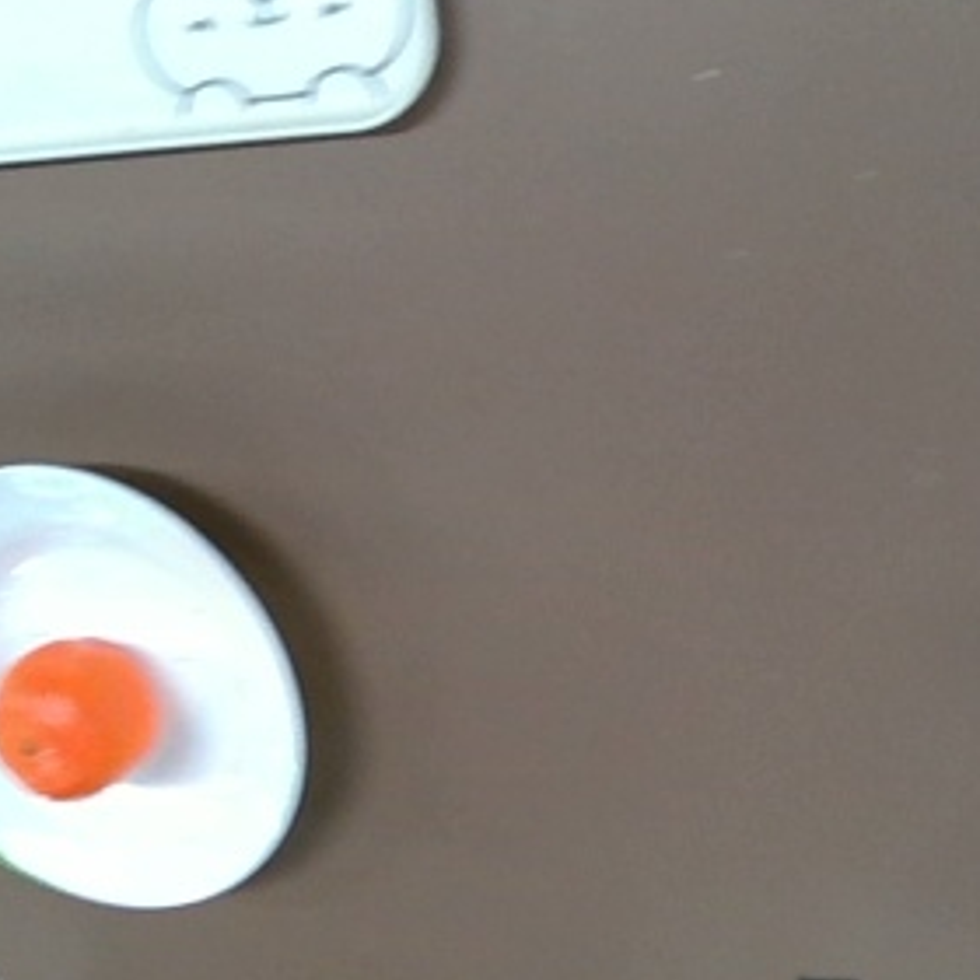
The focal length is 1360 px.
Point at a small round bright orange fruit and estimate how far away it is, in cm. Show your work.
Pixel: (78, 701)
Endpoints: (3, 762), (146, 667)
Size in the image = sqrt((146 - 3)^2 + (762 - 667)^2) = 172 px
Actual size: about 7.5 cm
Distance = focal length * actual size / size in the image = 1360 * 7.5 / 172 = 59.3 cm
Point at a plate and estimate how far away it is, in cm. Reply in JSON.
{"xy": [15, 561], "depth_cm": 63.6}
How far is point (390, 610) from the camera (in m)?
0.592
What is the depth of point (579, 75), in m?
0.489
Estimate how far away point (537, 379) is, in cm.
53.3
